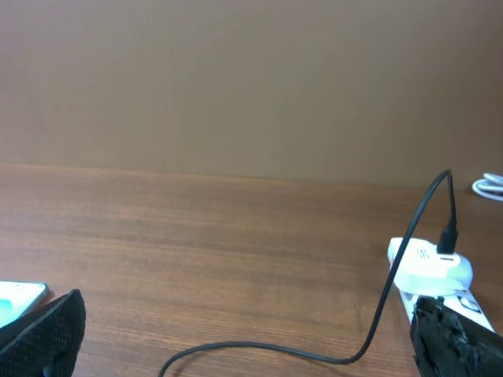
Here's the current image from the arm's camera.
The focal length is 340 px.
[request] Left of the end effector or right of it, where's the phone at (6, 298)?
[reply] left
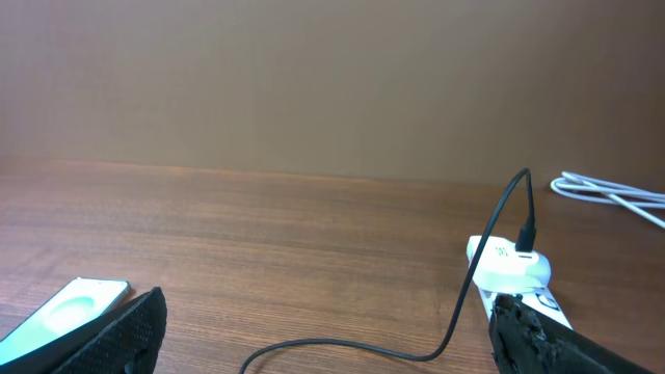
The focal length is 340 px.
[request] Left of the end effector or right of it, where's the phone at (88, 296)?
[reply] left
